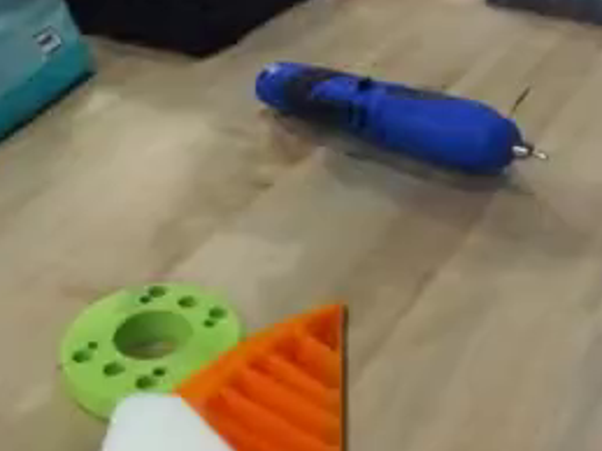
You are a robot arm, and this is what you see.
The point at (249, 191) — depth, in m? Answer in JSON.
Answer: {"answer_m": 0.568}
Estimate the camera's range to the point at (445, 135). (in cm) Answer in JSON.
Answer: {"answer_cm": 56.1}
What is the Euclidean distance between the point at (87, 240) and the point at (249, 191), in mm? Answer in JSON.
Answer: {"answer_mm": 110}
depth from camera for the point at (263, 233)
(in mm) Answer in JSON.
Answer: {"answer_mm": 526}
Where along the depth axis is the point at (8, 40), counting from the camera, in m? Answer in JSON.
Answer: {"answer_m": 0.656}
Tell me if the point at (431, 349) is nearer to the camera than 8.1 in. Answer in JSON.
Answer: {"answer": false}
